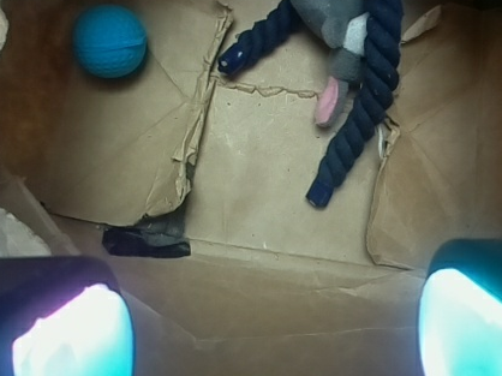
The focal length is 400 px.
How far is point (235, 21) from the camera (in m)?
0.238
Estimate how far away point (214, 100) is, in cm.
23.5
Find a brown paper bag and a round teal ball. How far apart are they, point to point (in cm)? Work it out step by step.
Brown paper bag: at (284, 207), depth ≈ 22.6 cm
Round teal ball: at (109, 40), depth ≈ 20.7 cm
Difference across the image ≈ 13.0 cm
Depth difference = 22.6 − 20.7 = 1.9 cm
Total distance = √(difference across the image² + depth difference²) = √(13.0² + 1.9²) = 13.1 cm
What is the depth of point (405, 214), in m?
0.212
